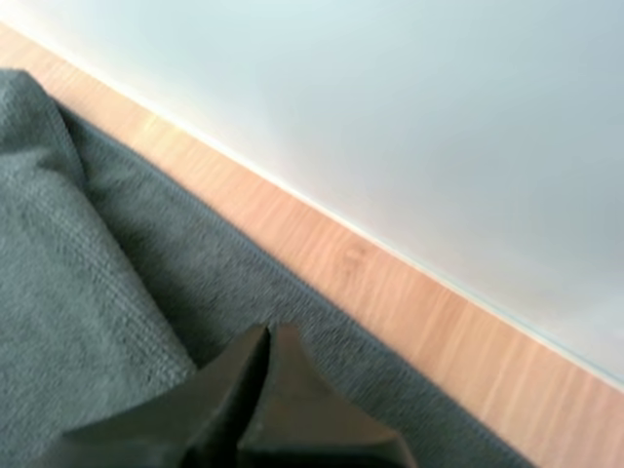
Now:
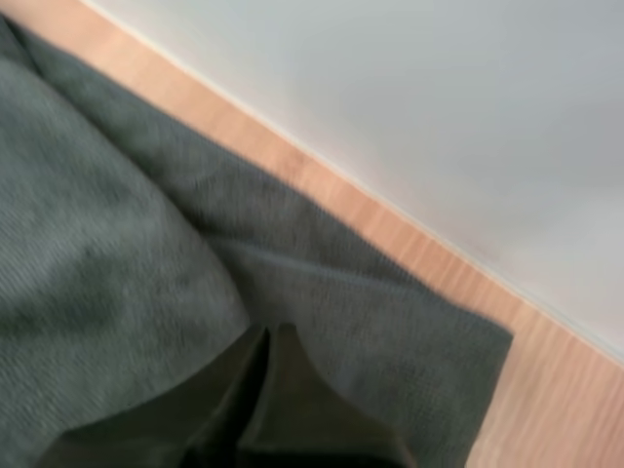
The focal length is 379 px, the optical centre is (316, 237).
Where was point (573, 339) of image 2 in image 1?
out of view
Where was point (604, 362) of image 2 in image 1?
out of view
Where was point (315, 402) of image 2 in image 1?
on the gripper
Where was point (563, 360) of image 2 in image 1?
out of view
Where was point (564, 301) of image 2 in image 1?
out of view
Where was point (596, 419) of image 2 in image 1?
out of view
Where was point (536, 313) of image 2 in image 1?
out of view
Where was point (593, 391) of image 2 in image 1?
out of view
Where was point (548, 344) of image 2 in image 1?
out of view
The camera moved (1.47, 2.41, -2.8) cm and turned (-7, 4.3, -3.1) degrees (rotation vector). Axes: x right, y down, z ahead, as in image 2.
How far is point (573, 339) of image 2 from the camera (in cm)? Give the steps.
Same point in image 1: out of view, so can't triangulate
Depth by eye ≈ 15.9 cm
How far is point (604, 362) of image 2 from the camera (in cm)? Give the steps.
Same point in image 1: out of view, so can't triangulate
Depth by eye ≈ 15.7 cm
